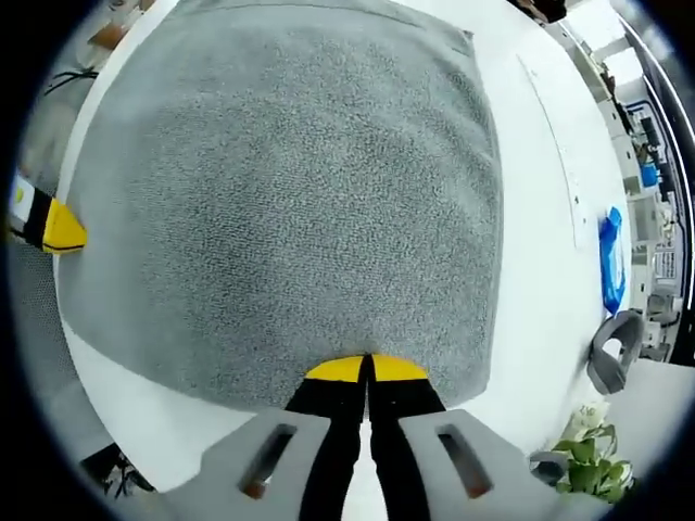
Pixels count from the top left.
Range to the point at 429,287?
It's about 12.7 centimeters away.
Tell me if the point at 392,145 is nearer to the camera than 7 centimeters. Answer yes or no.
No.
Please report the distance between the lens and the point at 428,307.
Estimated at 12.7 centimeters.
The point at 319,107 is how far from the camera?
I'd estimate 11.4 centimeters.
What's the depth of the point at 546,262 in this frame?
It's roughly 16.1 centimeters from the lens.
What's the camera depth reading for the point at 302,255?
The camera is 11.1 centimeters from the point at 302,255.
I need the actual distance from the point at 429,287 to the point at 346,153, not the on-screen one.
~8.8 centimeters
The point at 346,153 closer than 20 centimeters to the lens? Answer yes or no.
Yes.
